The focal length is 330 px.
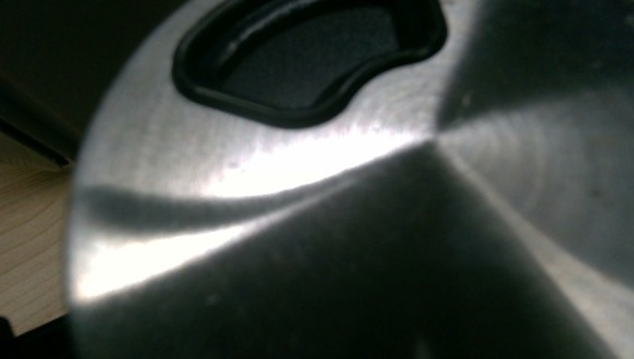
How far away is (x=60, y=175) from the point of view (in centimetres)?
20.1

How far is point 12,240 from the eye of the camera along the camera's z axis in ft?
0.611

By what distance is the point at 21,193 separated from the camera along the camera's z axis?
0.197m

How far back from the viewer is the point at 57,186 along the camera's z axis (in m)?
0.199
